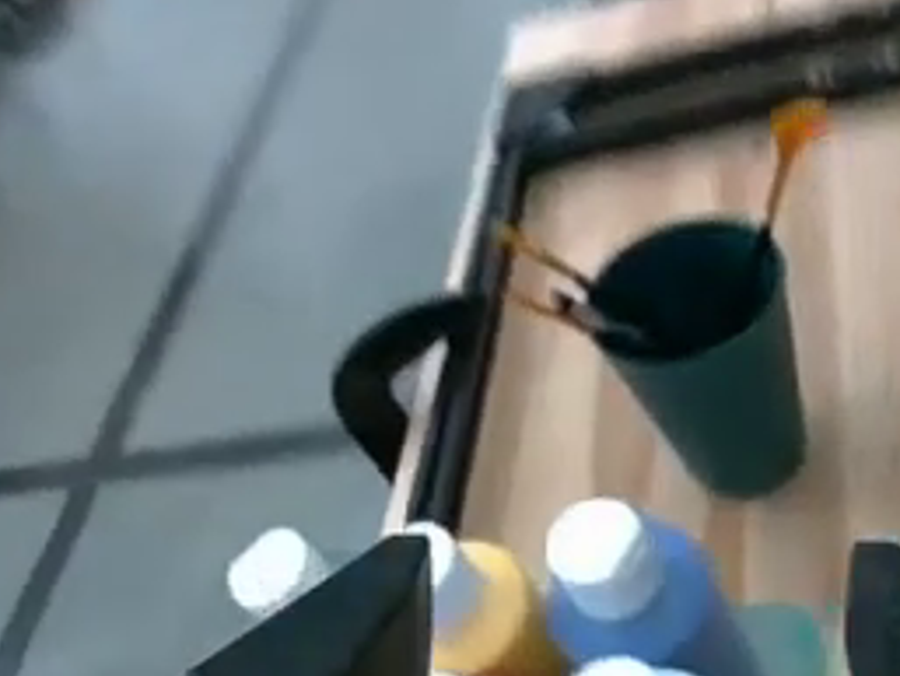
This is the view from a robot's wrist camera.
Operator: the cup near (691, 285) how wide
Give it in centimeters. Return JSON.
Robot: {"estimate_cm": 7.0}
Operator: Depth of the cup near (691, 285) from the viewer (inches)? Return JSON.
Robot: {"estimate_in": 19.2}
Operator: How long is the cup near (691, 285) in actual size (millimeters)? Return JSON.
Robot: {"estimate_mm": 118}
